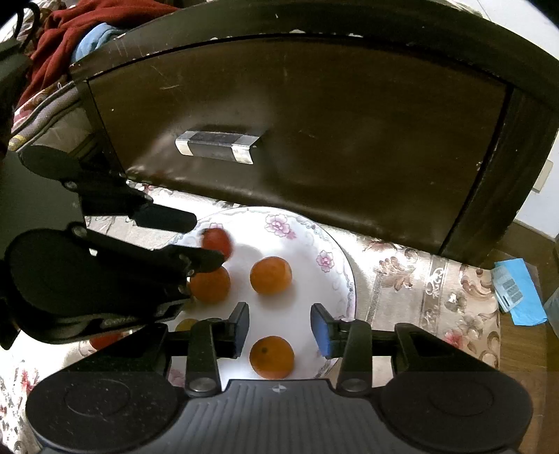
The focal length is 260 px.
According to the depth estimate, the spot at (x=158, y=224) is 17.2 centimeters from the camera.
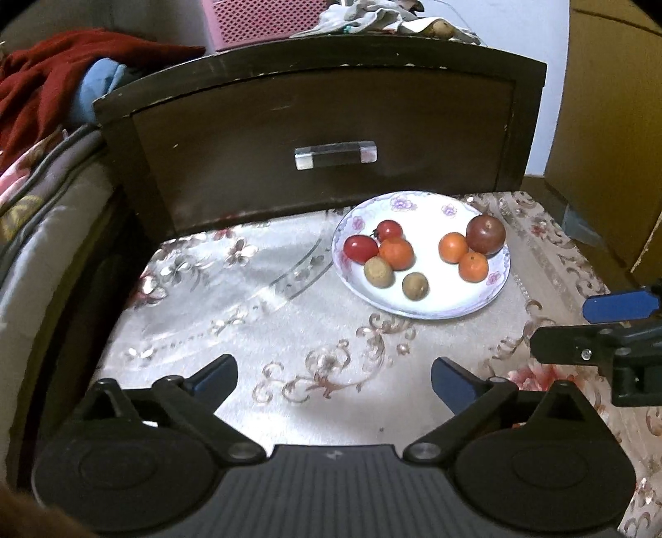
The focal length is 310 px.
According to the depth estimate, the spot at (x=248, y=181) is 34.7 centimeters from the camera.
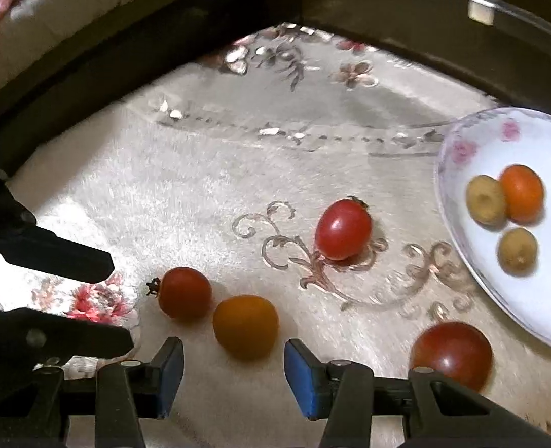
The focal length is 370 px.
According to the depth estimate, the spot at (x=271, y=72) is 33.0 centimeters from the camera.
